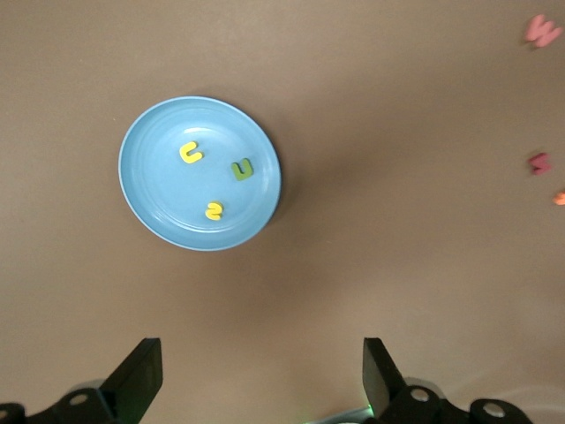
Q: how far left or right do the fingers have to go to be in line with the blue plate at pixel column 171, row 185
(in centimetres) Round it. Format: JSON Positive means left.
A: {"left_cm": 14}
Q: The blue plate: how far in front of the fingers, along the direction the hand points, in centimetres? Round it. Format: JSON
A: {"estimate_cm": 28}
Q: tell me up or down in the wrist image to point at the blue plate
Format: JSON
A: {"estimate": "up"}
